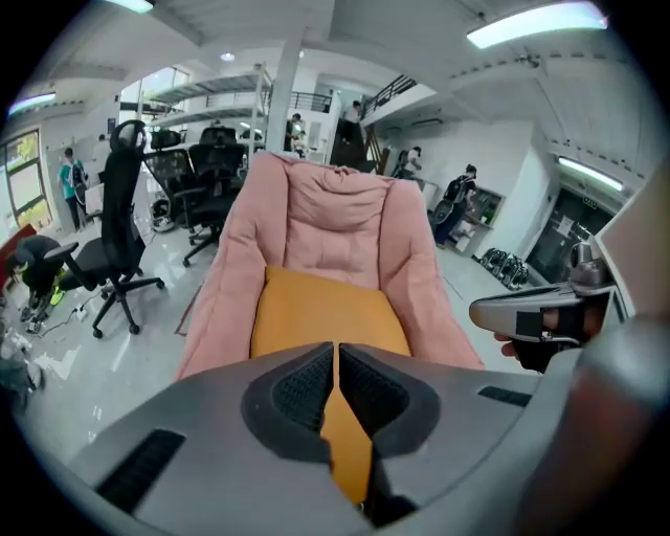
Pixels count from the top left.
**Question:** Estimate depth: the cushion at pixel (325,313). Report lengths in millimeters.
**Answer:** 354 millimeters, roughly.

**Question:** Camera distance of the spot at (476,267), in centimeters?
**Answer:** Roughly 243.8 centimeters from the viewpoint.

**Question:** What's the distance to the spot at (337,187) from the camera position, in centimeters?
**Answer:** Its depth is about 54.7 centimeters.

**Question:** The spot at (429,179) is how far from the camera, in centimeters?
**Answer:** About 385.5 centimeters.

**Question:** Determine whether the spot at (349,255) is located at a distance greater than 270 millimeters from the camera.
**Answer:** Yes

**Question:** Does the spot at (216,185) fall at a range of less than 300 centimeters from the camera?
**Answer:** Yes

